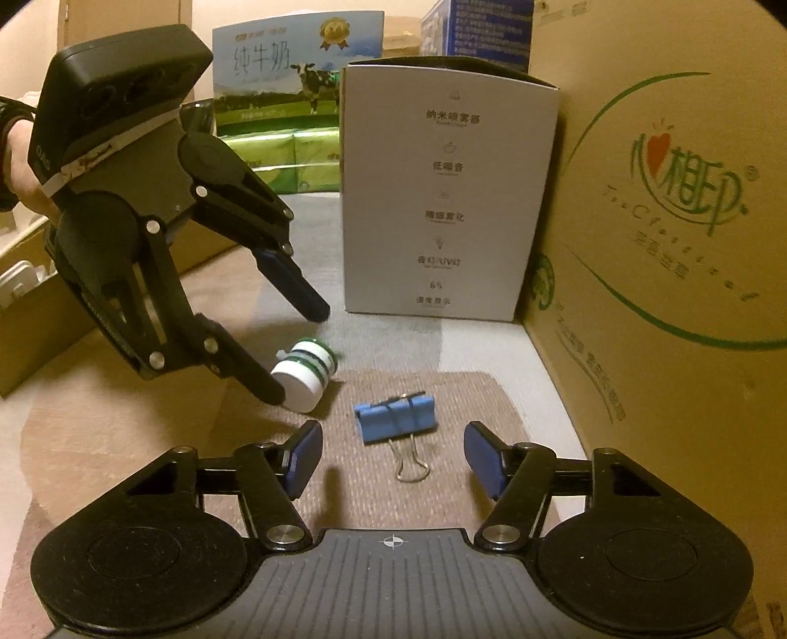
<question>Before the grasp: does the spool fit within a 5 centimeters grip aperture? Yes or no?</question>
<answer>Yes.</answer>
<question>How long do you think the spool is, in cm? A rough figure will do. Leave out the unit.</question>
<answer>4</answer>
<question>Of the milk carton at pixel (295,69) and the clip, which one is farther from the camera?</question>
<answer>milk carton</answer>
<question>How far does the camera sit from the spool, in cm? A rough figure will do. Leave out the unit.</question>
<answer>19</answer>
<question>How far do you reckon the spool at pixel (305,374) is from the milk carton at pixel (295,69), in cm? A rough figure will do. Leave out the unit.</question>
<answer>50</answer>
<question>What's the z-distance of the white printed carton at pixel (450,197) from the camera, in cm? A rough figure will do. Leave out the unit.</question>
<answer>22</answer>
